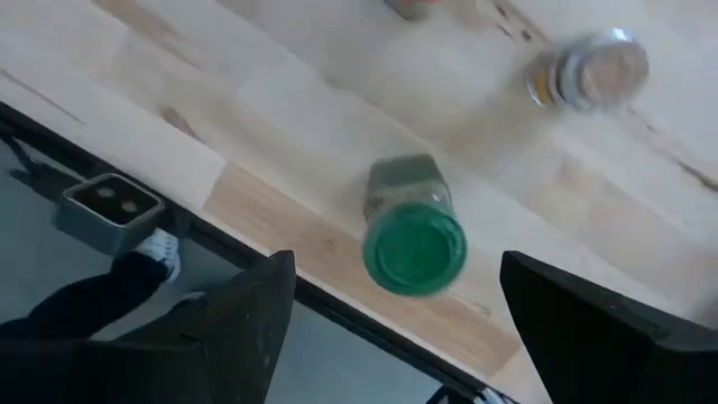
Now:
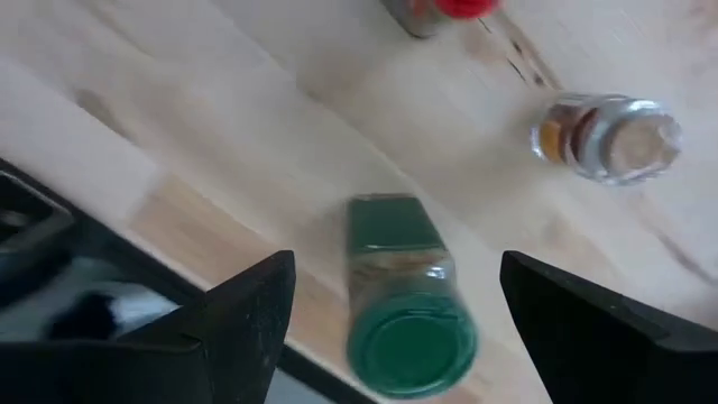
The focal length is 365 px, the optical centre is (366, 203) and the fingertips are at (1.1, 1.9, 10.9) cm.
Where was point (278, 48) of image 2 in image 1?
[301, 50]
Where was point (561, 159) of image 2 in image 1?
[551, 100]
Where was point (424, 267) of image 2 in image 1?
[424, 194]
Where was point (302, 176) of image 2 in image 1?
[333, 151]
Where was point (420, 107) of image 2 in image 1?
[424, 78]
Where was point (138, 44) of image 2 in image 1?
[199, 65]
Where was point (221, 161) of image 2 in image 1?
[270, 148]
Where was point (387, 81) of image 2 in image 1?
[392, 61]
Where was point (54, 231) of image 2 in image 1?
[154, 215]
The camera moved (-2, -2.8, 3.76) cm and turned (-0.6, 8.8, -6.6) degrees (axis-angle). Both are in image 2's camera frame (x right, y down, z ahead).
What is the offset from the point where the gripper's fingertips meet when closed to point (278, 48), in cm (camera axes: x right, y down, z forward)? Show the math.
In image 1: (301, 50)
Lens distortion: small
Without the rotation = (301, 50) rotated by (0.6, -8.8, 6.6) degrees = (260, 30)
Disparity in x = 260 - 278 = -18 px
Pixels from centre = 260 - 366 = -106 px
Depth = (focal length * move right - pixels from centre * move ahead) / disparity = (365 * (-2) - (-106) * 3.76) / (-18) = (-730 - (-398.56)) / (-18) = -331.44 / (-18) = 18.4 cm
Right of the camera = (x - centre x) * depth / focal length = (278 - 366) * 18.4 / 365 = -4.4 cm
Down from the camera = (y - centre y) * depth / focal length = (48 - 203) * 18.4 / 365 = -7.8 cm
Offset = (right, down, depth) - fingertips = (-4.4, -7.8, 18.4) - (1.1, 1.9, 10.9) = (-5.5, -9.7, 7.5) cm
Between the fingers? no
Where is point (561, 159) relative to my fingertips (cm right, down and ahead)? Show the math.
In image 1: (551, 100)
Lens distortion: small
Without the rotation = (551, 100) rotated by (0.6, -8.8, 6.6) degrees = (496, 120)
Disparity in x = 496 - 561 = -65 px
Pixels from centre = 496 - 366 = 130 px
Depth = (focal length * move right - pixels from centre * move ahead) / disparity = (365 * (-2) - 130 * 3.76) / (-65) = (-730 - 488.8) / (-65) = -1218.8 / (-65) = 18.8 cm
Right of the camera = (x - centre x) * depth / focal length = (561 - 366) * 18.8 / 365 = 10.0 cm
Down from the camera = (y - centre y) * depth / focal length = (159 - 203) * 18.8 / 365 = -2.3 cm
Offset = (right, down, depth) - fingertips = (10.0, -2.3, 18.8) - (1.1, 1.9, 10.9) = (8.9, -4.2, 7.9) cm
Between the fingers? no
